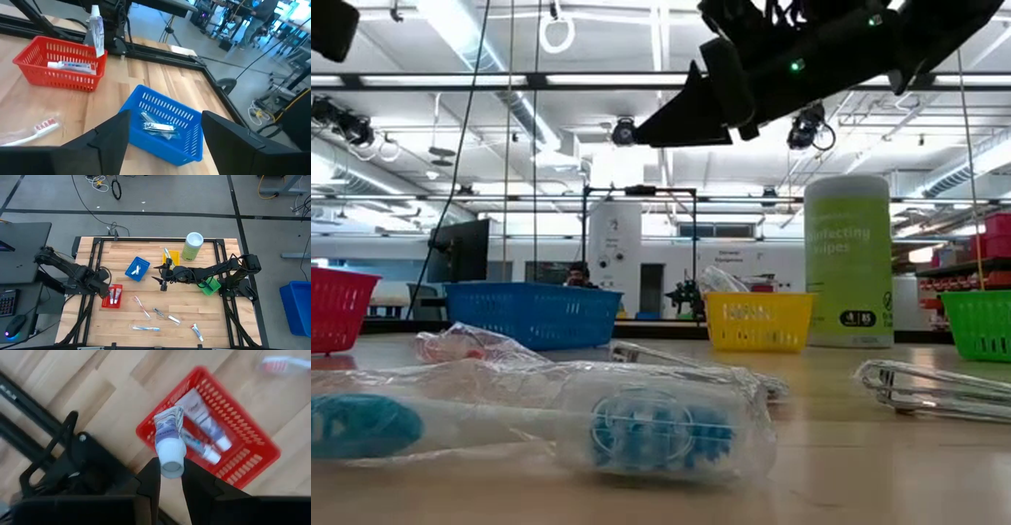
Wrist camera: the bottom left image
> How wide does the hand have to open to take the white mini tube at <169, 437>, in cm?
2.1 cm
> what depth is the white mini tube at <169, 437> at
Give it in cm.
11.1 cm
